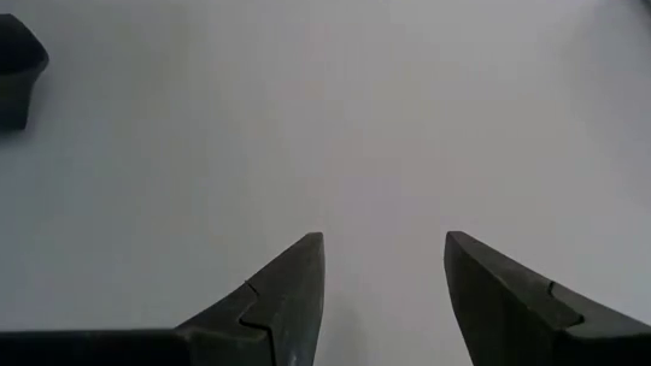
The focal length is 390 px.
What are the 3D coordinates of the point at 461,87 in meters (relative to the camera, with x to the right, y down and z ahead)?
(0.079, -0.056, 0.223)

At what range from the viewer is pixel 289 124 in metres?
0.189

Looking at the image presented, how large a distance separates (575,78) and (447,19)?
0.095 meters

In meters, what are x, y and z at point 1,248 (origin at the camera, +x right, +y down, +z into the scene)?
(-0.113, 0.023, 0.143)

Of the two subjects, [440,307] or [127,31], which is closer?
[440,307]

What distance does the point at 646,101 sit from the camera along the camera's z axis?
0.836 feet

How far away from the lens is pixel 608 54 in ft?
0.883

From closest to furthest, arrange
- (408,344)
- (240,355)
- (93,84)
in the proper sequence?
1. (240,355)
2. (408,344)
3. (93,84)

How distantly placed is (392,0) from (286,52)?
0.283ft

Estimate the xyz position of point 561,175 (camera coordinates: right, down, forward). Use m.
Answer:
(0.132, -0.004, 0.210)

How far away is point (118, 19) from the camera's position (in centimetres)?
19.6

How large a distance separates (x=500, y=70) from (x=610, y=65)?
0.322 feet

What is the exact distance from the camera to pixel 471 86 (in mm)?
226

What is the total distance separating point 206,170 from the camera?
6.71 inches

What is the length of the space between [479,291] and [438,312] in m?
0.088

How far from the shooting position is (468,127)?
0.692ft

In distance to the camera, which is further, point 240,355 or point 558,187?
point 558,187

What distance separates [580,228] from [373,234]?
0.378ft

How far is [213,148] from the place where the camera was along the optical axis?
17.6 centimetres

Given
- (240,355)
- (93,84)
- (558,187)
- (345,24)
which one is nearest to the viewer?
(240,355)

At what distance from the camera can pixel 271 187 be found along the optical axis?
17.3 cm

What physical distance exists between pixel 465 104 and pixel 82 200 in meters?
0.191
